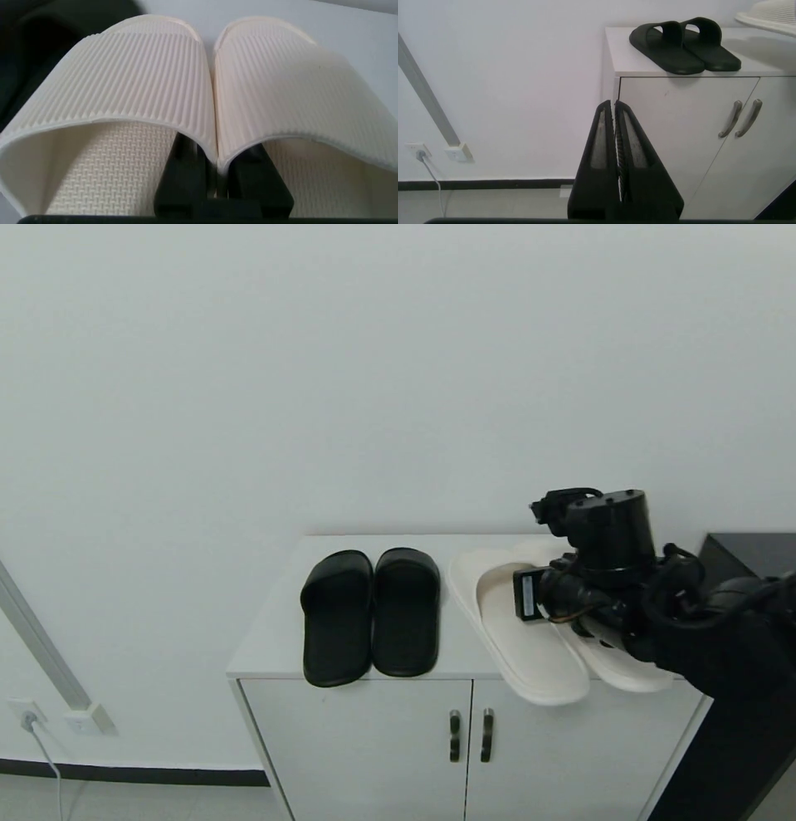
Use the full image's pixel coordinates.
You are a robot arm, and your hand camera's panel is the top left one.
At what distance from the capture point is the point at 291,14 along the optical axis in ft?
1.014

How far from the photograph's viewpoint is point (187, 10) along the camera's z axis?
1.119 ft

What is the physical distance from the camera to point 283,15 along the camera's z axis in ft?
1.006

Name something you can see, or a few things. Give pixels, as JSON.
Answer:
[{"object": "white slippers", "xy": [143, 87]}]
